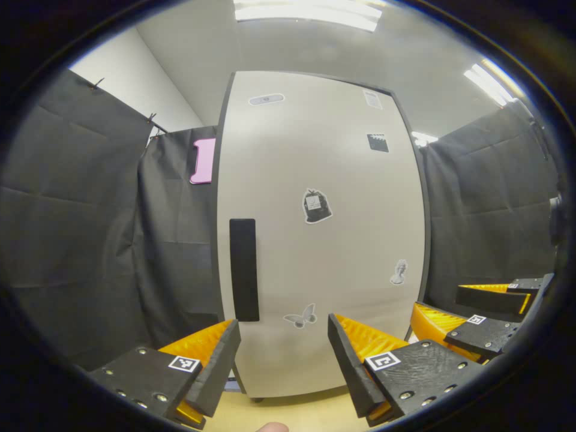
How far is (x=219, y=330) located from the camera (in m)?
0.111

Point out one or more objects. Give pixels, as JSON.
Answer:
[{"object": "wooden bench", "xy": [303, 413]}, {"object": "butterfly sticker", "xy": [299, 320]}, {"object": "dark bag sticker", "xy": [315, 206]}, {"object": "door handle", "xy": [245, 270]}, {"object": "cabinet door", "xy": [326, 252]}, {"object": "bust sticker", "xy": [399, 272]}]

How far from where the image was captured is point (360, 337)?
0.098m

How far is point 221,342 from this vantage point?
0.094 meters

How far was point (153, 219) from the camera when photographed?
0.494 meters

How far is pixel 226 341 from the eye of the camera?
0.323 ft

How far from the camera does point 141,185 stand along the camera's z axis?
19.36 inches
